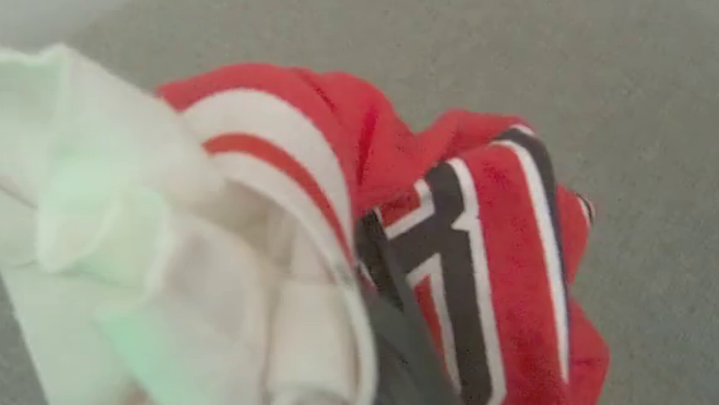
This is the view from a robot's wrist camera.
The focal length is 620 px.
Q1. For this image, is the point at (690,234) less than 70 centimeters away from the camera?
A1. Yes.

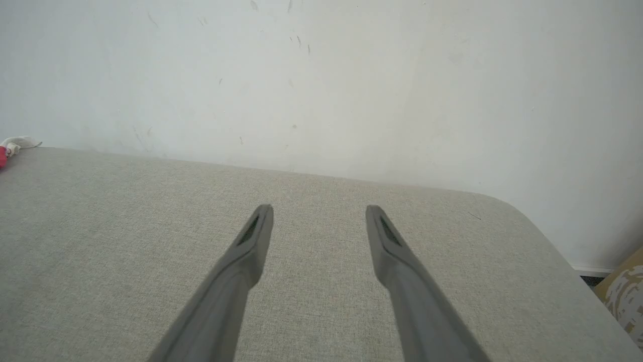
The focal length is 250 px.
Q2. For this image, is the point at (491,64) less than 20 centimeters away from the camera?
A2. No.

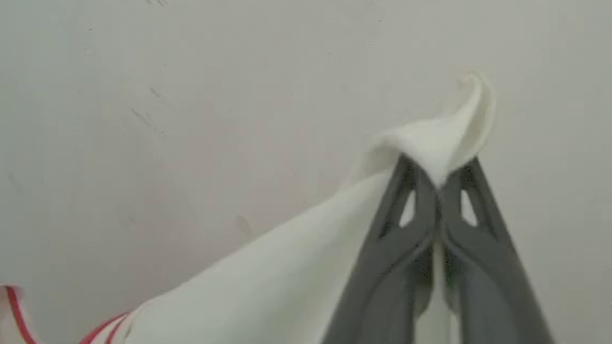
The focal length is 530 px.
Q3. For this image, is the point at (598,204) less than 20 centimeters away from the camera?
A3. No.

